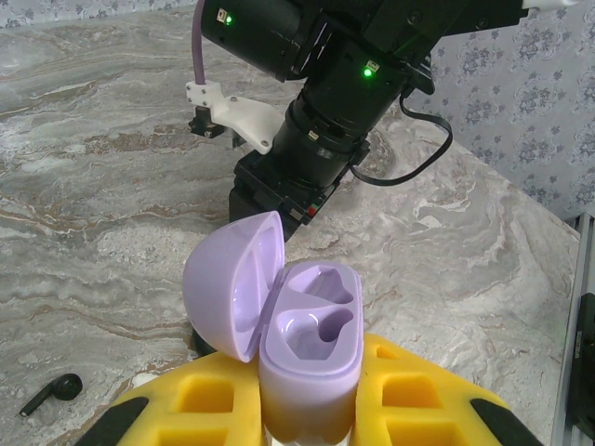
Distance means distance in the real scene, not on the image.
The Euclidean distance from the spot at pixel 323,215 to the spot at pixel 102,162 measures twenty-three centimetres.
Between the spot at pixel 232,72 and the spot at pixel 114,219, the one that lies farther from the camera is the spot at pixel 232,72.
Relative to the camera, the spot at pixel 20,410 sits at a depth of twenty-two centimetres.
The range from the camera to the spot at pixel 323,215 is forty-one centimetres.
